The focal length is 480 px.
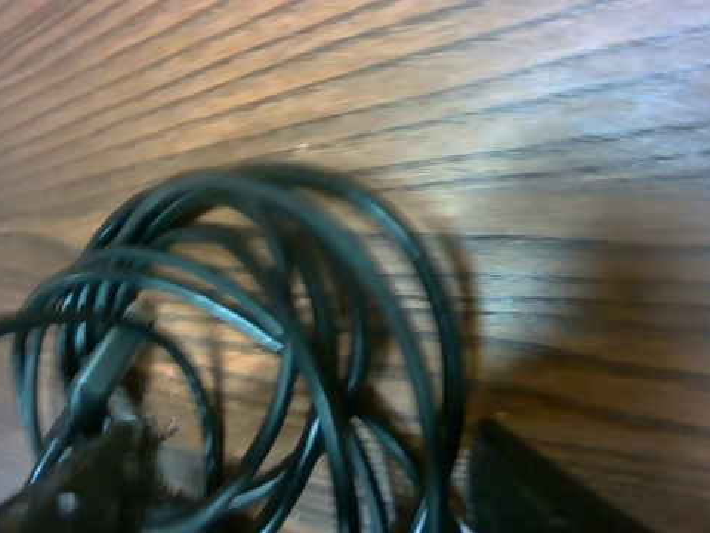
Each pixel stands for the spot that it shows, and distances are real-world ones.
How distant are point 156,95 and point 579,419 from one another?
5.47 inches

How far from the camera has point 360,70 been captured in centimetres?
11.3

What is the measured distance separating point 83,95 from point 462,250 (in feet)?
0.440

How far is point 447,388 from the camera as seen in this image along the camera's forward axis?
0.106 metres

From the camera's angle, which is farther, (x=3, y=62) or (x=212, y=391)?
(x=3, y=62)

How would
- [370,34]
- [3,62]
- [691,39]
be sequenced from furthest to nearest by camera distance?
[3,62] → [370,34] → [691,39]

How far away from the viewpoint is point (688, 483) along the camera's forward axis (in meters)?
0.092

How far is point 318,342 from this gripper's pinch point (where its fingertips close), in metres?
0.025

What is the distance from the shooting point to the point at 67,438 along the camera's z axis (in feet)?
0.411

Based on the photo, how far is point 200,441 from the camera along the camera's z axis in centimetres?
13.7

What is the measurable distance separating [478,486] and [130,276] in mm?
101

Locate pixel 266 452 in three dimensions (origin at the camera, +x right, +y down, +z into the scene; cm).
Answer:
(-2.2, 4.7, 12.0)

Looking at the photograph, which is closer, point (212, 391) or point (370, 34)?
point (370, 34)

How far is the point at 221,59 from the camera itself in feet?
0.424

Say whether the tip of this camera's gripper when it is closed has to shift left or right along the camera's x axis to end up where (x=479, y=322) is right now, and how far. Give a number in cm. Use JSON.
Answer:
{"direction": "right", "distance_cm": 3.4}

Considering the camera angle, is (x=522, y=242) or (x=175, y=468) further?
(x=175, y=468)

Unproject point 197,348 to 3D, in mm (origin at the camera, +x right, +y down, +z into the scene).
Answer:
(-46, 24, 137)

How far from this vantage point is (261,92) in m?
0.125

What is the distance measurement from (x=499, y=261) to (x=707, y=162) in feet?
0.128

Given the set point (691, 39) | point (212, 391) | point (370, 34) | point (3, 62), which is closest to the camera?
point (691, 39)

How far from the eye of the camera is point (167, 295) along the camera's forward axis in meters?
0.140

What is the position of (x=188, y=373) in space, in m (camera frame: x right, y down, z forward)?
(-0.048, 0.031, 0.136)

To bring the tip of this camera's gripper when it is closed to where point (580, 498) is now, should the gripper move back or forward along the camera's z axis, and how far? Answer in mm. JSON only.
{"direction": "back", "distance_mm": 29}

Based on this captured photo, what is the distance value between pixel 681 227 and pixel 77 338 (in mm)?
156

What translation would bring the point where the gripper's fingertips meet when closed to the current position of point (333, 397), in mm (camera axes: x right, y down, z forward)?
(2, -5, 13)

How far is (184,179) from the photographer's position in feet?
0.416
